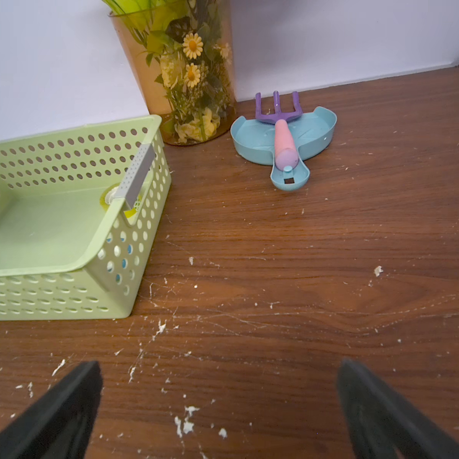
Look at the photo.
### Am I, at my fingertips, closer than 80cm to the light green storage box at [27, 251]? Reply YES or NO.
YES

